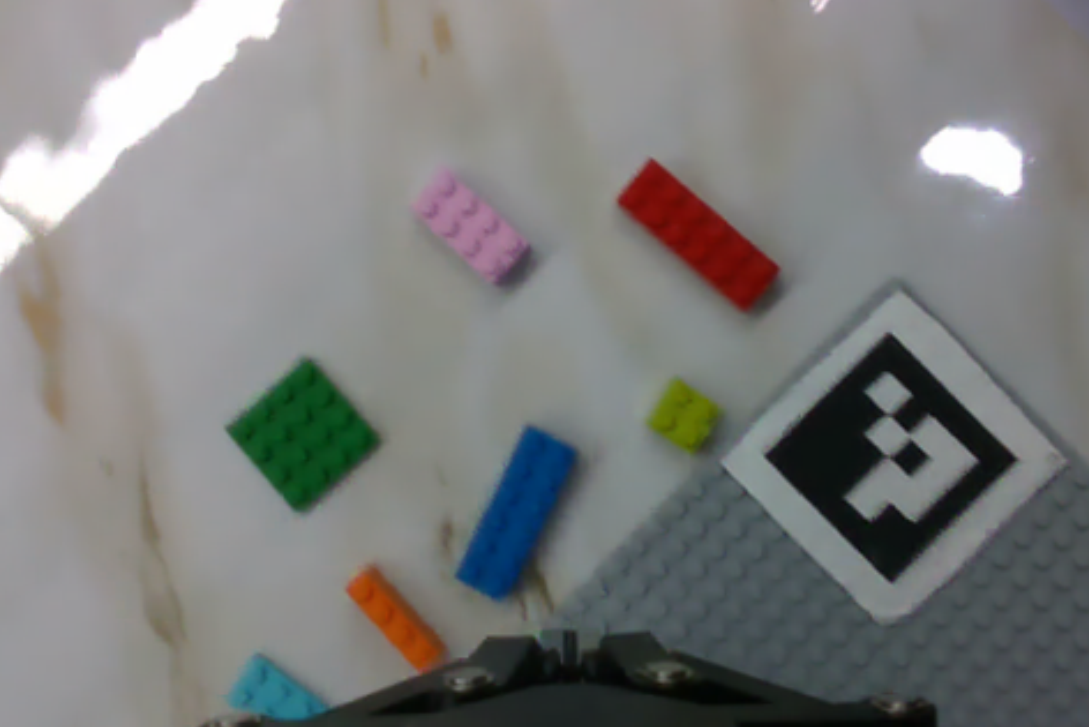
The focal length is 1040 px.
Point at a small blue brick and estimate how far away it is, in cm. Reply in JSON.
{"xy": [541, 465], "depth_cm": 29.7}
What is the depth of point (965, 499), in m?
0.29
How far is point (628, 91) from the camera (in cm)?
30.2
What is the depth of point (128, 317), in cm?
30.8
